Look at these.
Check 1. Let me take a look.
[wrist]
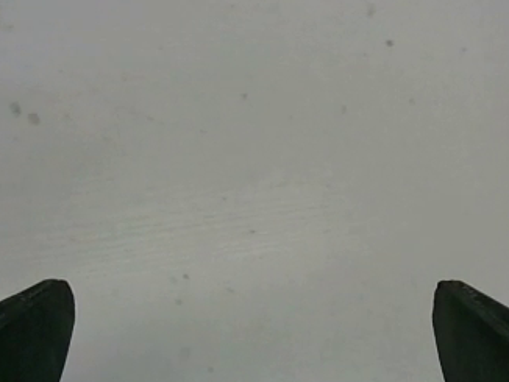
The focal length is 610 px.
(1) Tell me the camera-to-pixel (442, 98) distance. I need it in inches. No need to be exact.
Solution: 18 inches
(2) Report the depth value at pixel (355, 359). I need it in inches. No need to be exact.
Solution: 16 inches
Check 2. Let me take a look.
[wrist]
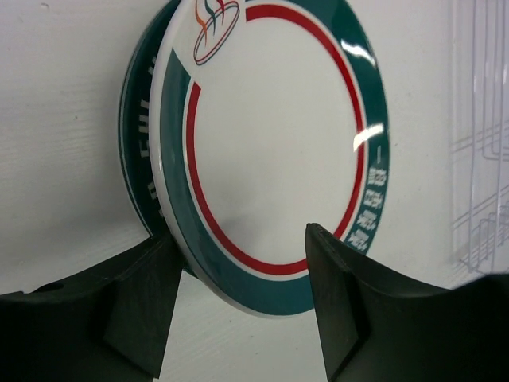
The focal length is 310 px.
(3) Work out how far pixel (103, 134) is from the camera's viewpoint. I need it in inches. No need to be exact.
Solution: 7 inches
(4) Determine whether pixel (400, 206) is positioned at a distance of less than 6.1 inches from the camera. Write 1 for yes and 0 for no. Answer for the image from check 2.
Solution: 0
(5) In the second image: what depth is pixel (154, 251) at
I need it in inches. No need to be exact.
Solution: 4 inches
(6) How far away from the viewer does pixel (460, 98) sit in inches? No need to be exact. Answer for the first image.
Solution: 19 inches
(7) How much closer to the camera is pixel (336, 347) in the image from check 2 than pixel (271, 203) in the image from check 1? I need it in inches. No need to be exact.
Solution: 12 inches
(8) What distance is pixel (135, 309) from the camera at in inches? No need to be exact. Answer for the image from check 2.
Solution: 4 inches
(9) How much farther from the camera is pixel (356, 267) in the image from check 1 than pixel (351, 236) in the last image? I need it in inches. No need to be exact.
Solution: 6 inches
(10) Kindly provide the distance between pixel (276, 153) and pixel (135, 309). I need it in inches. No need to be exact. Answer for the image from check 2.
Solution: 6 inches
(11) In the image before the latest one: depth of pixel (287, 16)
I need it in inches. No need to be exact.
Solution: 17 inches
